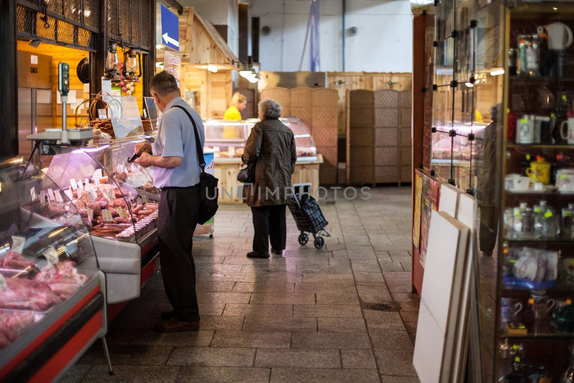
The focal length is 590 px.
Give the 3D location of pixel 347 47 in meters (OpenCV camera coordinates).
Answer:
(1.57, -3.75, 15.27)

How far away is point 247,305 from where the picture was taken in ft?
16.6

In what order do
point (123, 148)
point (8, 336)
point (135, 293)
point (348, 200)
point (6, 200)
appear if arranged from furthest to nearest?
1. point (348, 200)
2. point (123, 148)
3. point (135, 293)
4. point (6, 200)
5. point (8, 336)

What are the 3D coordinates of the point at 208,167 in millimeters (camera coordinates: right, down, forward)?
(-968, -293, 7242)

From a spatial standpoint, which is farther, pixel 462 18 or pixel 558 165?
pixel 462 18

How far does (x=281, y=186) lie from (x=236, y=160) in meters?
3.40

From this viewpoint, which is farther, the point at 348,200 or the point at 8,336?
the point at 348,200

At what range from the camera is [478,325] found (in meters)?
2.99

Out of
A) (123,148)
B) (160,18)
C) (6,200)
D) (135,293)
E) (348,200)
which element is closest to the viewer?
(6,200)

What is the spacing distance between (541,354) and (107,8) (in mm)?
4972

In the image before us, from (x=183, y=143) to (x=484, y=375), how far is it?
8.37ft

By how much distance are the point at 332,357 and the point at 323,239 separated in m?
3.58

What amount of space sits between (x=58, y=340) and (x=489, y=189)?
2.25 m

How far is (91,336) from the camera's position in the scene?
3.33 meters

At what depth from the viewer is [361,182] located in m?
13.4

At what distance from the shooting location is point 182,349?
4090 millimetres

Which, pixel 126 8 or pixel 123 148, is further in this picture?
pixel 126 8

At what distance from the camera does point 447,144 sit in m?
4.21

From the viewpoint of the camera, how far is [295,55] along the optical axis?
15.3 metres

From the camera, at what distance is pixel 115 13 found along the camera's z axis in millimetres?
6191

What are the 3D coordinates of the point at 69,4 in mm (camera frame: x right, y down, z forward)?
(-1851, -1590, 4996)

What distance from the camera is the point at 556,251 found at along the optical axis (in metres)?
2.96

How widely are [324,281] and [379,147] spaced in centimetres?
783
